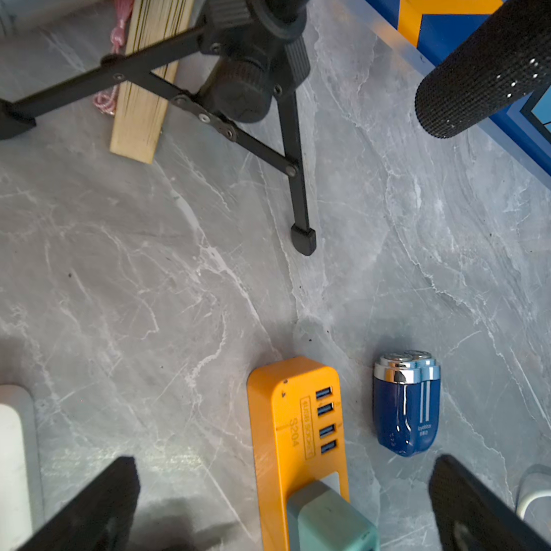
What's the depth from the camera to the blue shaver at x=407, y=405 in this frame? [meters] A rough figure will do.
0.24 meters
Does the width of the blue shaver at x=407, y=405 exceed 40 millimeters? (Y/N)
Y
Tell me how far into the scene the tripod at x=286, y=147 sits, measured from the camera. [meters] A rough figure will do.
0.16 meters
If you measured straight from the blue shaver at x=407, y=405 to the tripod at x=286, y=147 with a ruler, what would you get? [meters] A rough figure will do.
0.19 meters
